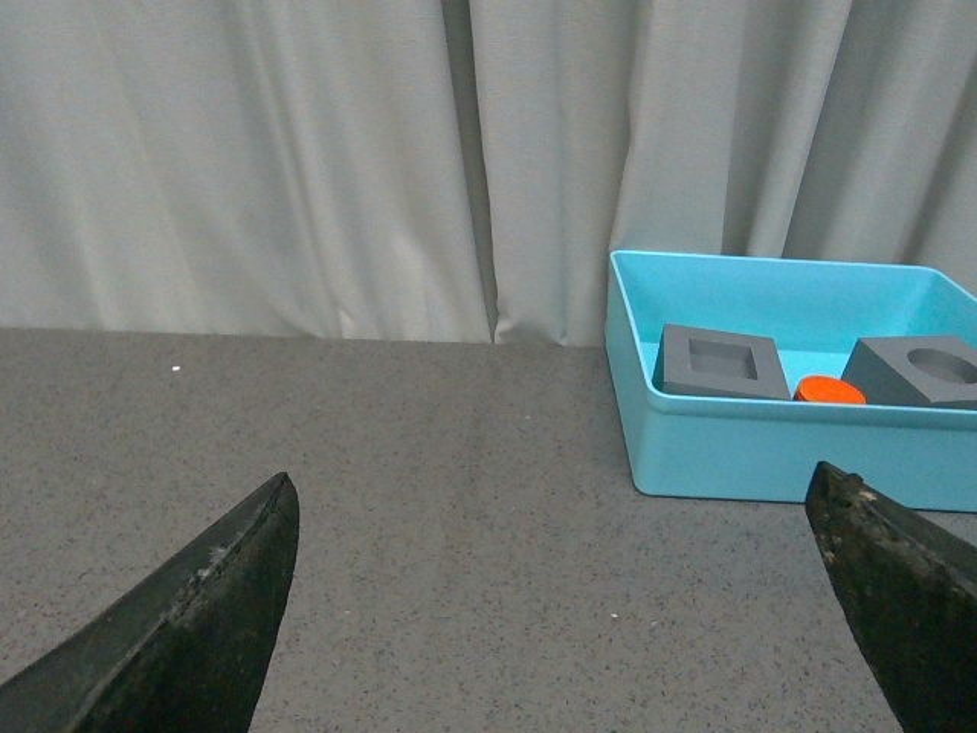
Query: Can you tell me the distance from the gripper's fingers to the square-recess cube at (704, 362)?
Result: ~41.8 cm
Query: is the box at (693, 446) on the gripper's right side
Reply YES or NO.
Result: YES
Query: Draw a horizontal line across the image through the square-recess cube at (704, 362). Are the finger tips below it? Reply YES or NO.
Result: YES
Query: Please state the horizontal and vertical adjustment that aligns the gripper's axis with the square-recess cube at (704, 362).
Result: right 16.3 cm, then down 16.7 cm
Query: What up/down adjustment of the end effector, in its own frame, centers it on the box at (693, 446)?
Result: down 19.1 cm
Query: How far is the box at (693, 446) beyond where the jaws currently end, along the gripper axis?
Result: ~26.8 cm
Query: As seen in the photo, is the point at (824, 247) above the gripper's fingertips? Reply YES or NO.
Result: YES
